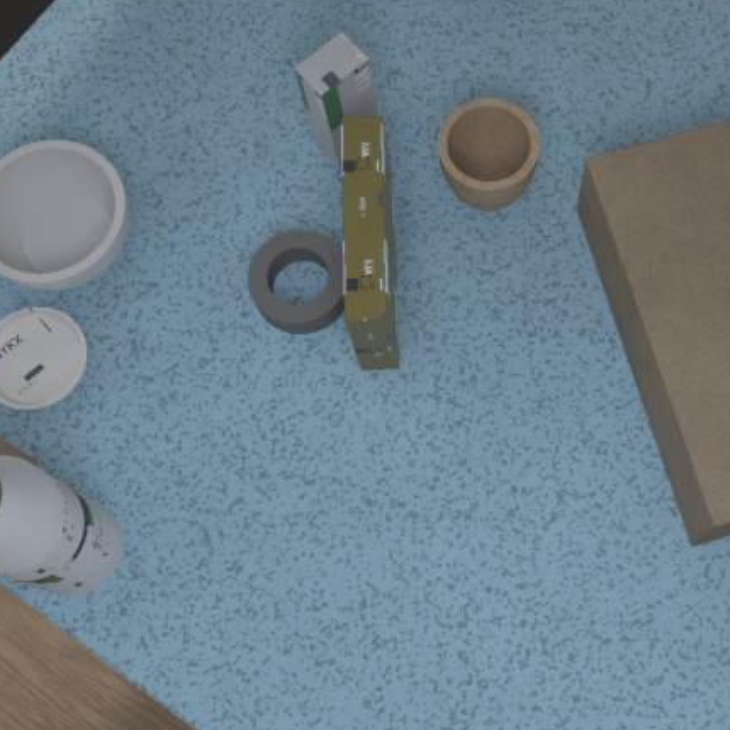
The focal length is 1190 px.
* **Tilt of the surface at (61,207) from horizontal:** 0 deg
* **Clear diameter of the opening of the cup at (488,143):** 4.3 cm
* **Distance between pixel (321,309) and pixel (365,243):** 7.0 cm
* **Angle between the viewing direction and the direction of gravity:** 18 deg
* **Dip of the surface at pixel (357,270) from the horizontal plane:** 0 deg
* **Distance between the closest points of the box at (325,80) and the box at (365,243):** 1.4 cm
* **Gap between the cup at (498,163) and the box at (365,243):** 2.6 cm
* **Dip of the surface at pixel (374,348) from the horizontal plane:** 90 deg
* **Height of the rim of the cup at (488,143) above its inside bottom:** 4.6 cm
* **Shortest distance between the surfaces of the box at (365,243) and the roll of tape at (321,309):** 0.5 cm
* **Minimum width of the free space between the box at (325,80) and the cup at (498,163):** 3.9 cm
